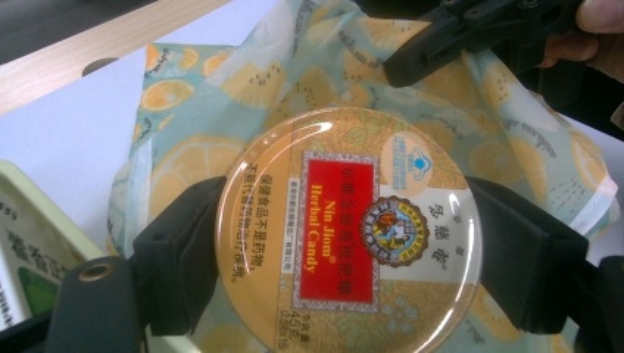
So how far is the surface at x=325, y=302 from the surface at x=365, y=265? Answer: 11 millimeters
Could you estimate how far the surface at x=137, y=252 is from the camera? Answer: 61 millimeters
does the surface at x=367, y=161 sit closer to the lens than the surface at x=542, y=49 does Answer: yep
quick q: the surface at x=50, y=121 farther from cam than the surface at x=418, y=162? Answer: yep
